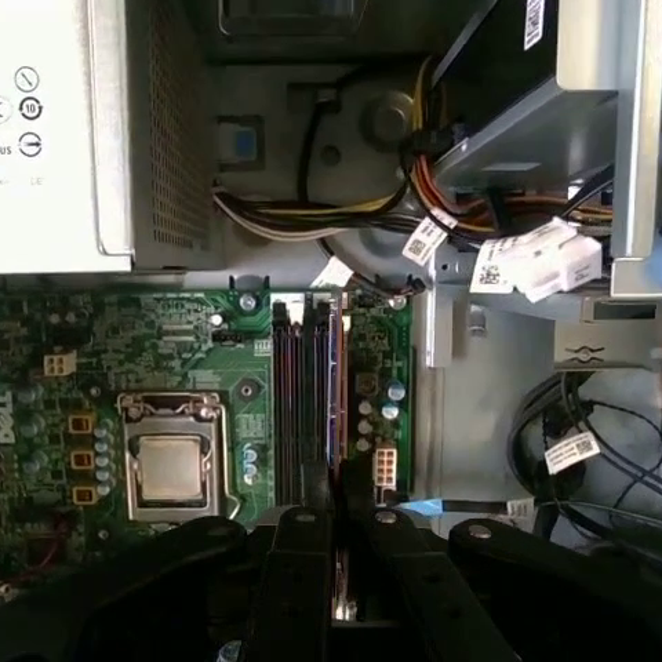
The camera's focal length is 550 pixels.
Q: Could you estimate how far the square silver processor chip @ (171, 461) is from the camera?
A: about 26.9 centimeters
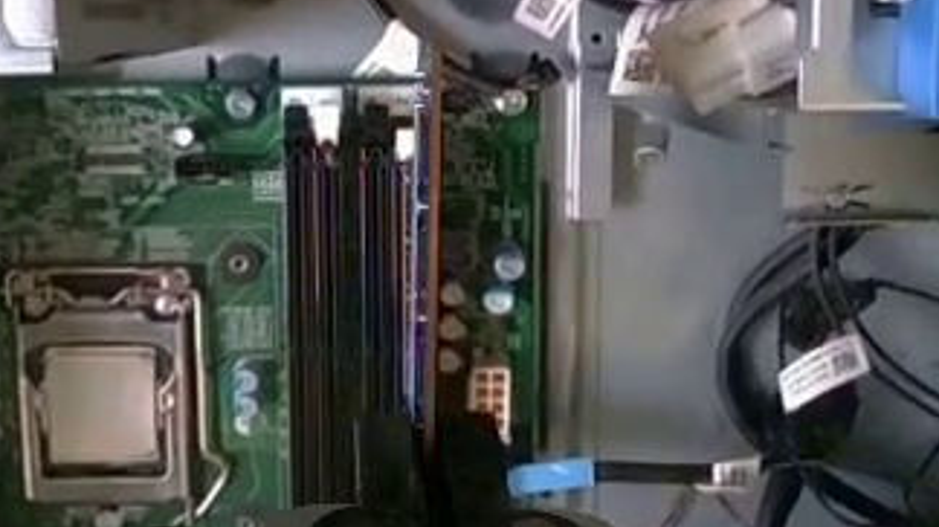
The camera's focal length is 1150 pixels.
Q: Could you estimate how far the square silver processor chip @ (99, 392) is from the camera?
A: about 31.1 centimeters
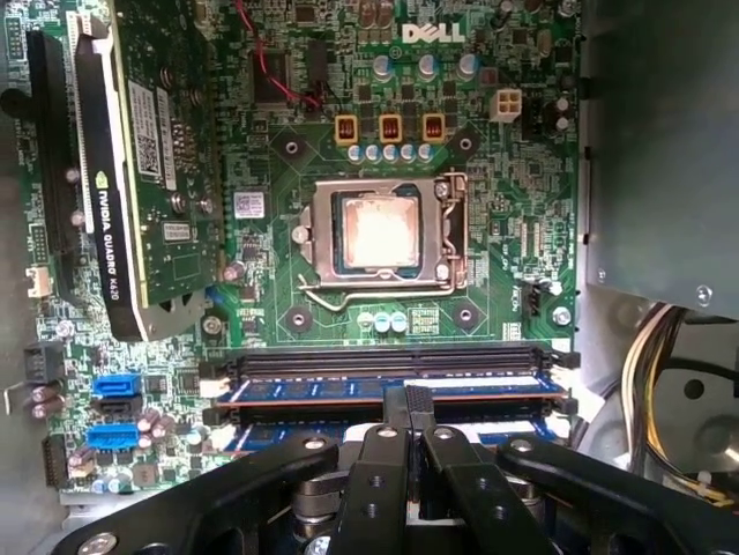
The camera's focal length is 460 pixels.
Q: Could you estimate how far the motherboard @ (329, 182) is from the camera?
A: about 19.5 centimeters
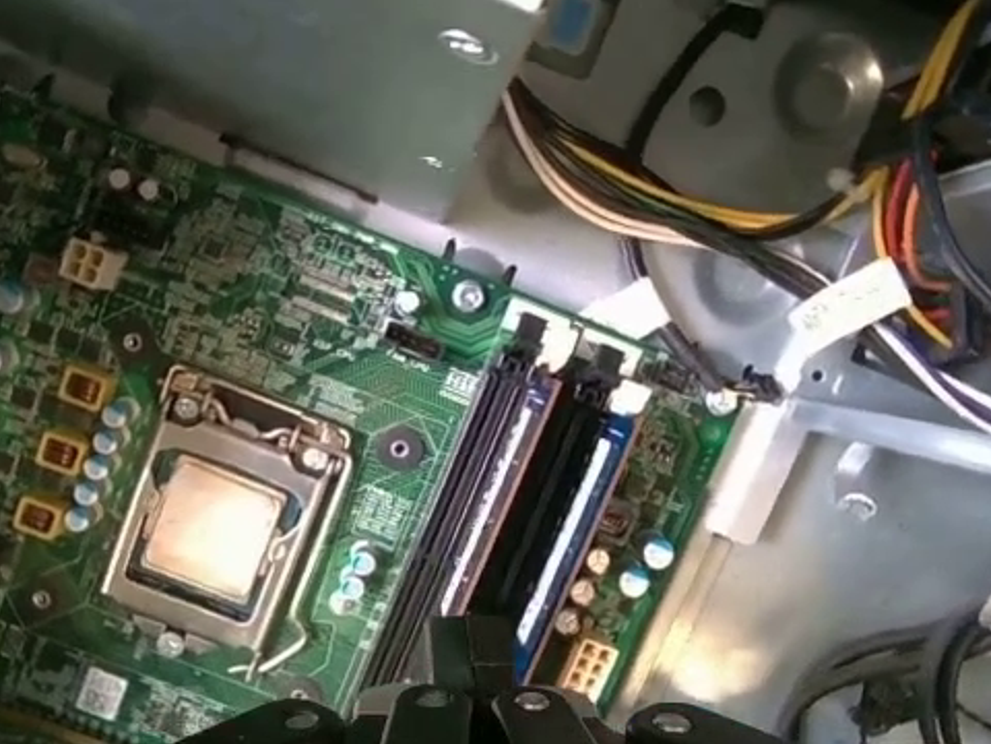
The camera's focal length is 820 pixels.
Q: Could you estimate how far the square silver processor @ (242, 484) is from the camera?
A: about 21.2 centimeters
